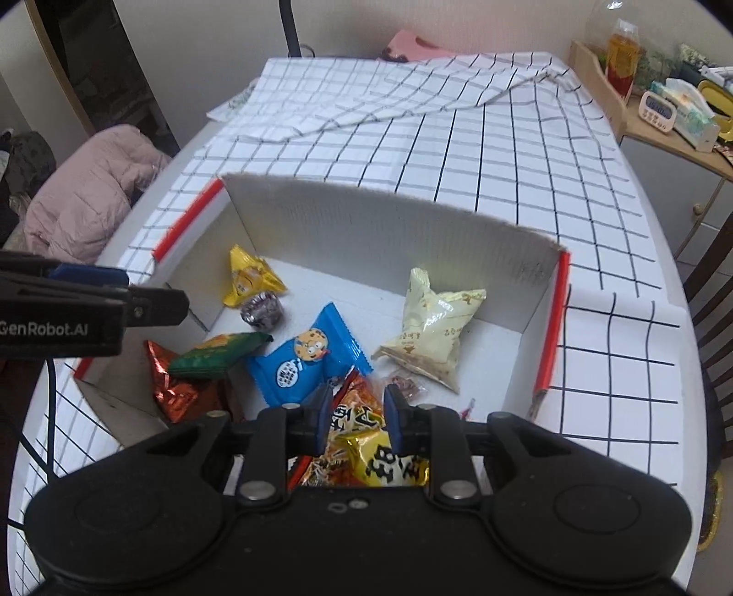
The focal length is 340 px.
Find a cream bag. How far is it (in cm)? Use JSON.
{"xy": [433, 328], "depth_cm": 22.9}
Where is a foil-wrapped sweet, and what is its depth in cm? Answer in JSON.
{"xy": [262, 312], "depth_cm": 28.1}
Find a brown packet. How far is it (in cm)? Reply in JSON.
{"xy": [172, 385], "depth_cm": 22.2}
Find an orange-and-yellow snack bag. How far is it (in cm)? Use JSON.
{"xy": [367, 454], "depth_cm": 17.6}
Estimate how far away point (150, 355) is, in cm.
22.9
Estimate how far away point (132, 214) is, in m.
0.459
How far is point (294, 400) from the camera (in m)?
0.240
